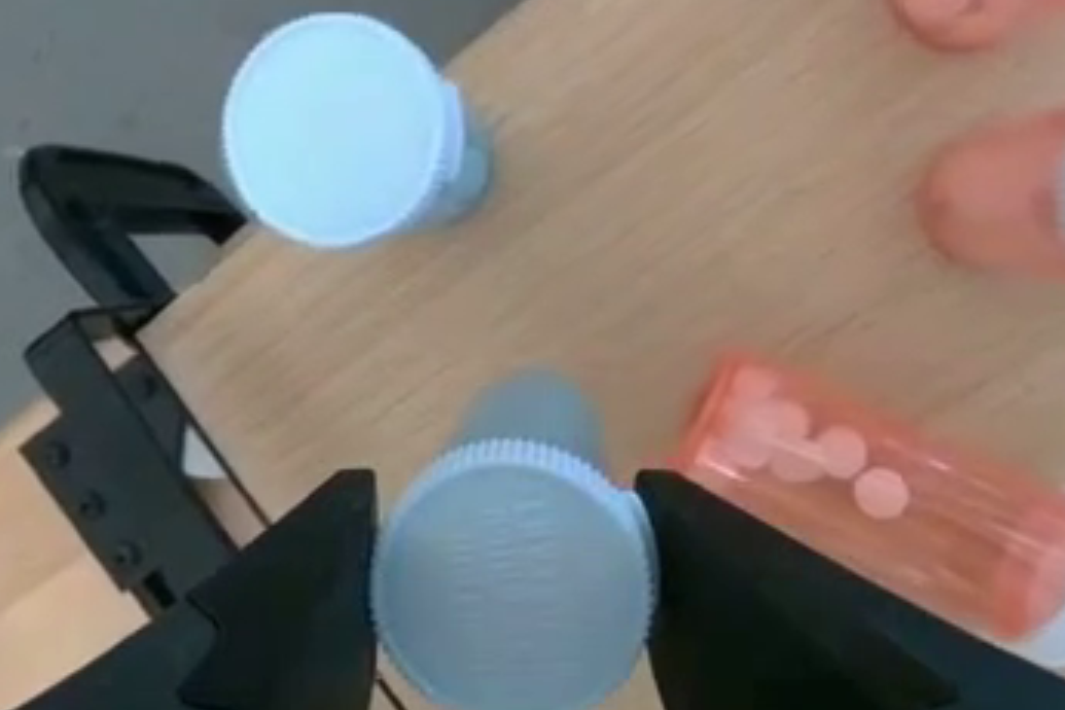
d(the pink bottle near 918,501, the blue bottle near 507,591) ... 9 cm
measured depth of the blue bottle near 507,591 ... 9 cm
